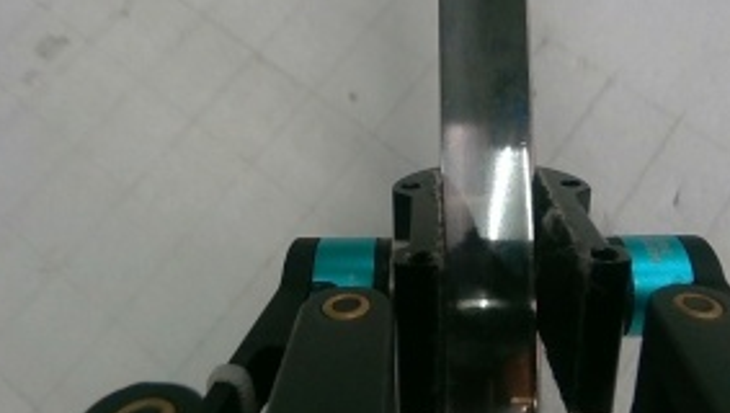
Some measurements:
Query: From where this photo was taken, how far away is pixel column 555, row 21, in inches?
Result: 5.6 in.
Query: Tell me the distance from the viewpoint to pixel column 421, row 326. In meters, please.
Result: 0.078 m.
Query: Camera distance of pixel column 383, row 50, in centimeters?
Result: 14.7 cm.
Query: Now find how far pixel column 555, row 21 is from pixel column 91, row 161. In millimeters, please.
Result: 125 mm.
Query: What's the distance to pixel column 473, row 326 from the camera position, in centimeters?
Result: 8.1 cm.
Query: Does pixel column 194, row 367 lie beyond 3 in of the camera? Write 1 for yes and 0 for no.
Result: 1
